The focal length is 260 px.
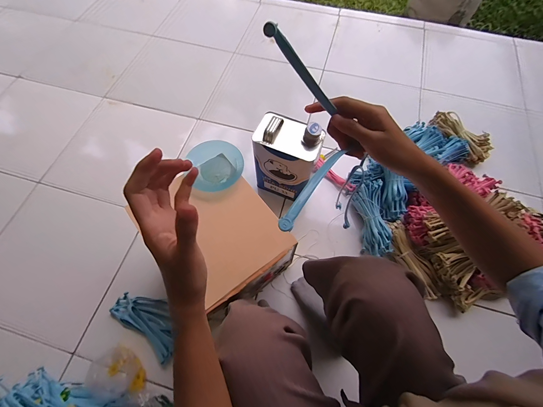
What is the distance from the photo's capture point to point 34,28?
3.926 ft

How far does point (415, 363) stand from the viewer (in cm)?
31.6

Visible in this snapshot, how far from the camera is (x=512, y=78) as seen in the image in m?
1.164

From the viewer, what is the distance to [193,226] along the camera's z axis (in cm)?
20.2

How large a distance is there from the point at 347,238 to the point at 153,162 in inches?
25.60

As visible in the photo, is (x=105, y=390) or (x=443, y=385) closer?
(x=443, y=385)

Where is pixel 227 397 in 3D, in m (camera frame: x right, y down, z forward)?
(-0.049, 0.213, 0.286)

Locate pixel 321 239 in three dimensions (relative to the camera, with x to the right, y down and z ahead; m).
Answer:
(0.145, 0.105, 0.750)

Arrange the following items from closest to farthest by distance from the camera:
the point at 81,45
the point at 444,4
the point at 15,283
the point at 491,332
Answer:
the point at 491,332 → the point at 15,283 → the point at 81,45 → the point at 444,4

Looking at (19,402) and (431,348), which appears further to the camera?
(19,402)

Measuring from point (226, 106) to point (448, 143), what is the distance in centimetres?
138.3

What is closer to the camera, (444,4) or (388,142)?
(388,142)

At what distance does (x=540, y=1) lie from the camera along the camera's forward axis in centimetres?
142.7

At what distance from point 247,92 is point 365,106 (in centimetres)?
152.9

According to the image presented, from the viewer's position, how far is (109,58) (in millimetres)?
1102

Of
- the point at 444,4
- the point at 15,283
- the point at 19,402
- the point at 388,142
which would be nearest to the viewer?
the point at 388,142

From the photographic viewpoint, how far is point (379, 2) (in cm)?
167.1

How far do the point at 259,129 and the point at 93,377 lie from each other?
0.661m

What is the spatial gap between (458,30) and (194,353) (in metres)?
1.547

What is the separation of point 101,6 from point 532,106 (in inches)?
82.56

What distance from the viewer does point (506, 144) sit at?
3.455 ft

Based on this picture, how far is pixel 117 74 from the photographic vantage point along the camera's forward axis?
1046 millimetres

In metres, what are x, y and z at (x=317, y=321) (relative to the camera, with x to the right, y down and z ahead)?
(0.116, 0.300, 0.660)
